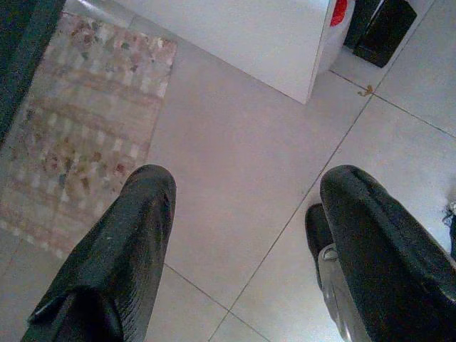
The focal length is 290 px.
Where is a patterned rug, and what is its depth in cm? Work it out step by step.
Location: (80, 137)
Edge pixels: (37, 245), (124, 29)
Apparent size = sqrt((124 - 37)^2 + (245 - 29)^2) = 233 px
Physical size ≈ 59.1 cm
Distance = focal length * physical size / apparent size = 290 * 59.1 / 233 = 73.6 cm
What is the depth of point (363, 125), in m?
0.586
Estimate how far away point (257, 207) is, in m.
0.632
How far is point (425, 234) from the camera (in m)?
0.064
